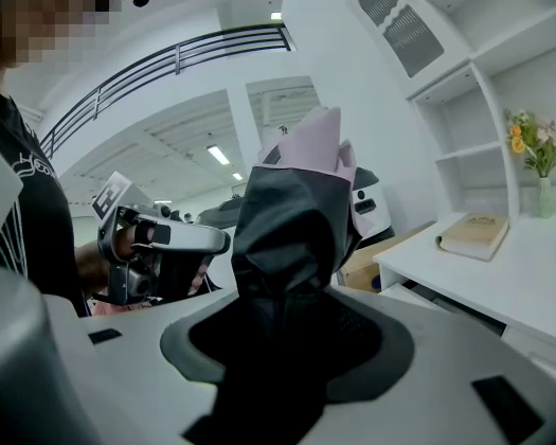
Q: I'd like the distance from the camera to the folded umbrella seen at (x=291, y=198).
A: approx. 0.086 m
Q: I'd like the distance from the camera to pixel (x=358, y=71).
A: approx. 0.807 m
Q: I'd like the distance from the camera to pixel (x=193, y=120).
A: approx. 2.058 m
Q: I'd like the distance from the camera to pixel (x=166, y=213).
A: approx. 0.214 m
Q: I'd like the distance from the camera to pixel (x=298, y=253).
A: approx. 0.087 m
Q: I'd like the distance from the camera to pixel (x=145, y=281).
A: approx. 0.163 m
